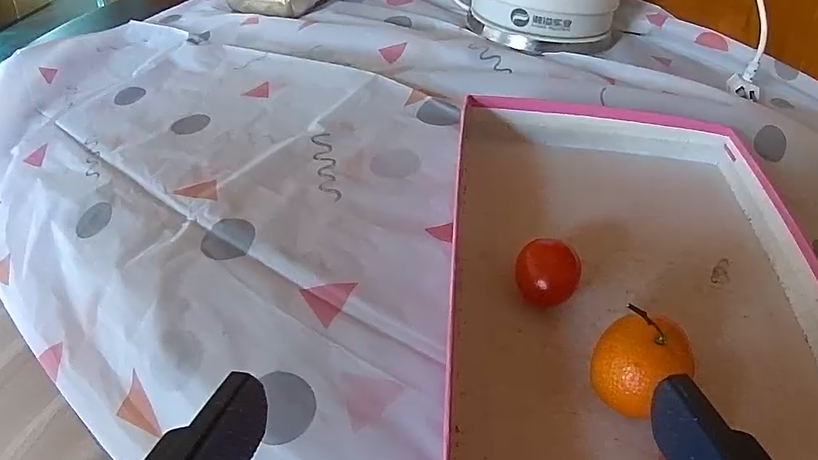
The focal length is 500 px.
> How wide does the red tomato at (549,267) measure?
2.8 centimeters
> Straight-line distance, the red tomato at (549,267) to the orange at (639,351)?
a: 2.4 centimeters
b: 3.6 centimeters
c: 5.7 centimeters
c
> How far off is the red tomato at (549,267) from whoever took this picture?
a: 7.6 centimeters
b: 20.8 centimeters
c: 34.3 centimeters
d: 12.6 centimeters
b
